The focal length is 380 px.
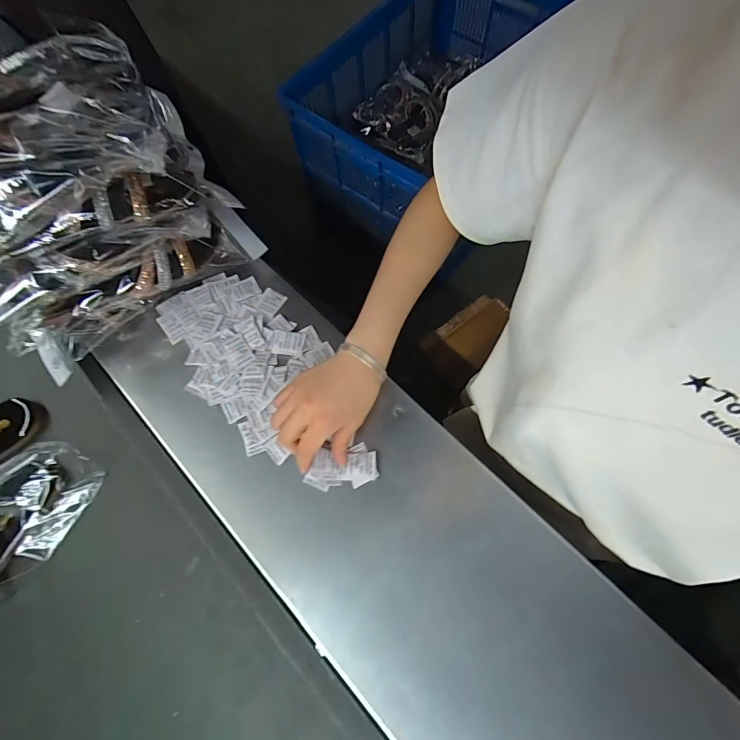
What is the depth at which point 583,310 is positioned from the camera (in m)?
0.236

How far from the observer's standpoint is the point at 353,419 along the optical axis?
0.376m

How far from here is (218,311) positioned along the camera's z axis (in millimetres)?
484

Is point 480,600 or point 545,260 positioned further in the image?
point 480,600

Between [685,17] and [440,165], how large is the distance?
0.172m

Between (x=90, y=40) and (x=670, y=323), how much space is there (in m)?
0.586

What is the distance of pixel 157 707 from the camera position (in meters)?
0.369

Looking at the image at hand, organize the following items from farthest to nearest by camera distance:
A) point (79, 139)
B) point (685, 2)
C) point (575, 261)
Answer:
point (79, 139) > point (575, 261) > point (685, 2)

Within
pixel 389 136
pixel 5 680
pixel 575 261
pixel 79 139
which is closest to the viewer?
pixel 575 261

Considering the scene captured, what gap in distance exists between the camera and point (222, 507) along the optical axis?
0.395 metres

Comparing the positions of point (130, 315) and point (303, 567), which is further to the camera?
point (130, 315)

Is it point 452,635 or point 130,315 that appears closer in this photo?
point 452,635

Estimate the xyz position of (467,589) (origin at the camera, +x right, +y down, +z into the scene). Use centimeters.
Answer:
(9.6, 21.6, 37.1)

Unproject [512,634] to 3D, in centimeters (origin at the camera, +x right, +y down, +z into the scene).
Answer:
(13.4, 24.8, 35.5)

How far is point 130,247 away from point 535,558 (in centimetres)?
53.2

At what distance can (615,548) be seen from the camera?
0.411 metres

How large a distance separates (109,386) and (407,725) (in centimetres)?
48.6

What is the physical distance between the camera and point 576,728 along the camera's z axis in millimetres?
325

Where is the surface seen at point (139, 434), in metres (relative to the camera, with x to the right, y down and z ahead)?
(-0.284, 0.080, 0.466)

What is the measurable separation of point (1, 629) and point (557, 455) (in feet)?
1.946

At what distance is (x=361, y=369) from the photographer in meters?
0.368

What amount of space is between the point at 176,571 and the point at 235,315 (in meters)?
0.298

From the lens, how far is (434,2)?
113.6 cm
